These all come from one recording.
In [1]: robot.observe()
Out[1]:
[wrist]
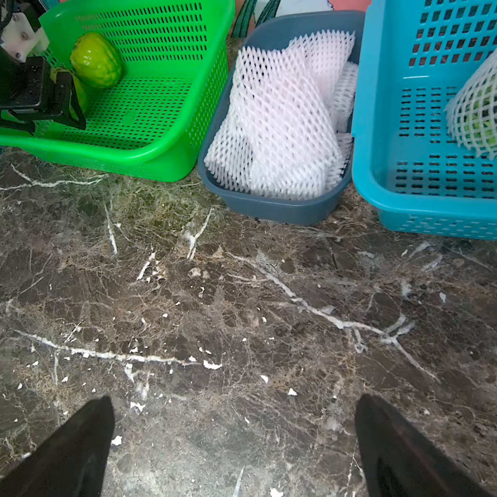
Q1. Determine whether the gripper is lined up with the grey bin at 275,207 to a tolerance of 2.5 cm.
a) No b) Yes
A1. a

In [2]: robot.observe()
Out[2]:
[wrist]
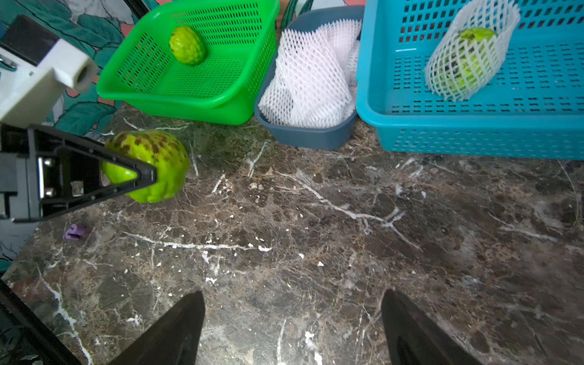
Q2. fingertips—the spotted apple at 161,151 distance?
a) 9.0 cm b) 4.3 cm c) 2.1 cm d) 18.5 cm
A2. d

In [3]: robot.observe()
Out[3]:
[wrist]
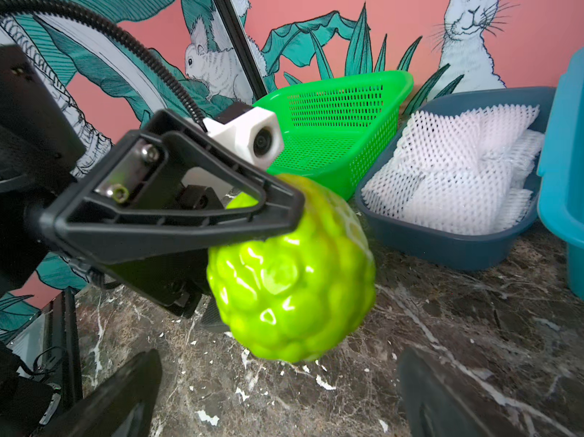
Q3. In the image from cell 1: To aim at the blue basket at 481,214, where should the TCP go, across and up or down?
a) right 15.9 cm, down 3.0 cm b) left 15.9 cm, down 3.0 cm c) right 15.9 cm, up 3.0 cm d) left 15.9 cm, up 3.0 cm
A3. c

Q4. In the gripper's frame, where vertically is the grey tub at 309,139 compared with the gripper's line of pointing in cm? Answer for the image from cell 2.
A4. up 1.1 cm

